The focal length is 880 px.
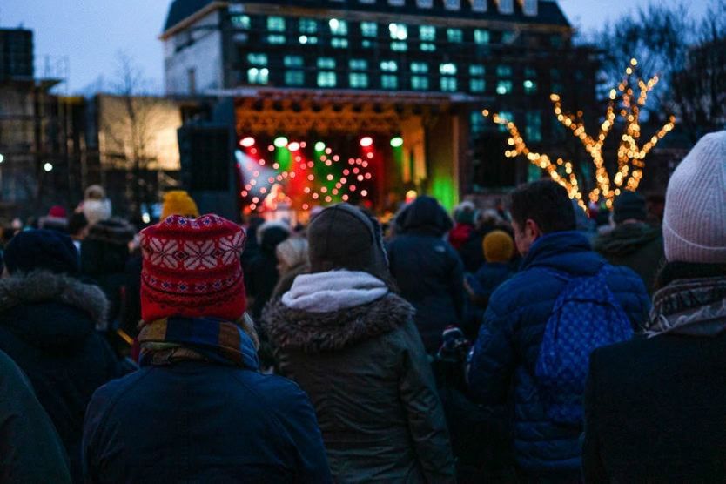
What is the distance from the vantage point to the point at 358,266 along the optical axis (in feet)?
11.4

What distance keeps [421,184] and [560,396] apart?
2916 centimetres

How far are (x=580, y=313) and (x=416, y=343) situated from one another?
0.61m

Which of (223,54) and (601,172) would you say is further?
(223,54)

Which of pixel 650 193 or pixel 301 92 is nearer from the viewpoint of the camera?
pixel 650 193

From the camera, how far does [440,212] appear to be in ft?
19.9

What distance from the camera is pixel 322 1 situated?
166 feet

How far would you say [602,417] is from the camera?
1.92 meters

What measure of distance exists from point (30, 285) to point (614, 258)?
3.68 m

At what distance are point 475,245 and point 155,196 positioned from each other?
27980mm

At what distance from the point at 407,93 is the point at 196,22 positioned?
2777 centimetres

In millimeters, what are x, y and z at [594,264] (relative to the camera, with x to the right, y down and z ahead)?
(865, 83, 3285)

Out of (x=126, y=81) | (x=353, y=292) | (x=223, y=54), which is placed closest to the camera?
(x=353, y=292)

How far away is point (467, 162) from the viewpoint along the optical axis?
29.3 metres

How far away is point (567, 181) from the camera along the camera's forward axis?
2903 cm

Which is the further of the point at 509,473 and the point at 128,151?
the point at 128,151

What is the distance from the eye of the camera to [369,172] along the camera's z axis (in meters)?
36.4

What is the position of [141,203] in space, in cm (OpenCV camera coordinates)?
(-848, -148, 3372)

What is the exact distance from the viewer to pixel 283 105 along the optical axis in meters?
28.1

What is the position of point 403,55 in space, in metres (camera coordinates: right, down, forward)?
(1.70, -7.85, 37.03)

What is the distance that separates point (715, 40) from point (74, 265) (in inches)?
702

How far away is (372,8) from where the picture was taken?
52000 mm

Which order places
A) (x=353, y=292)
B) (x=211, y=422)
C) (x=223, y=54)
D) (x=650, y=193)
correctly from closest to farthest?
(x=211, y=422), (x=353, y=292), (x=650, y=193), (x=223, y=54)
